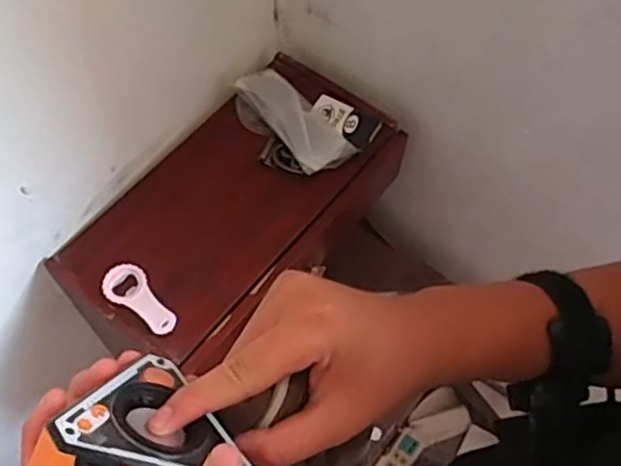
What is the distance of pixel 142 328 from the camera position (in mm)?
713

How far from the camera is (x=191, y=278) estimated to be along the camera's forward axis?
744 millimetres

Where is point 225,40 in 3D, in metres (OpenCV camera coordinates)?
(-0.110, -0.250, 0.861)

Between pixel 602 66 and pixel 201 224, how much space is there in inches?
18.08

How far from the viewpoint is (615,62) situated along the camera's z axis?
0.626 m

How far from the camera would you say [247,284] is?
739 millimetres

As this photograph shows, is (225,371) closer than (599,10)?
Yes

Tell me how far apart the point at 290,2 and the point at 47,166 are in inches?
15.13

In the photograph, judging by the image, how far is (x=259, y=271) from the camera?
744 mm

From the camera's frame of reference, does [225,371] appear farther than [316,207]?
No

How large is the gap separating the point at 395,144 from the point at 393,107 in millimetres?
59

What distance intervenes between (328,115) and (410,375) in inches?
21.49

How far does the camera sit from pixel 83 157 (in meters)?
0.730

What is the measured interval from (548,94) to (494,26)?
0.095 m

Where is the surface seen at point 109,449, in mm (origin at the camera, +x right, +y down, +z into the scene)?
(-79, 85, 258)

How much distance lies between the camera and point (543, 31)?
2.154 feet

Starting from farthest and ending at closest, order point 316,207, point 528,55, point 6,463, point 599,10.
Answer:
point 6,463, point 316,207, point 528,55, point 599,10

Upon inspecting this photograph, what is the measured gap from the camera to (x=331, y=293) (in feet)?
1.056

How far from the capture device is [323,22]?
0.852 m

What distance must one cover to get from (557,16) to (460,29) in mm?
120

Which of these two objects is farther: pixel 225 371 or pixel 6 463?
pixel 6 463

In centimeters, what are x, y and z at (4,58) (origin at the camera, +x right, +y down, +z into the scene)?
(-26.1, -14.9, 56.4)

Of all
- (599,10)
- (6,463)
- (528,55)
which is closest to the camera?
(599,10)
